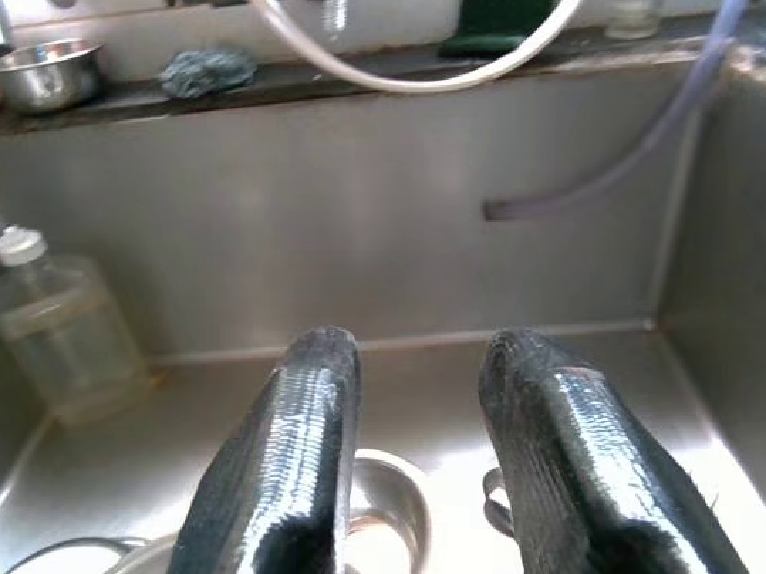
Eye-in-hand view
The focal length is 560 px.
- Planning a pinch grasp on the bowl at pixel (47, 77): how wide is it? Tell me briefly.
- It's about 6.9 cm across.
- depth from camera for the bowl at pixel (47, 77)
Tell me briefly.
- 37.9 cm, roughly.
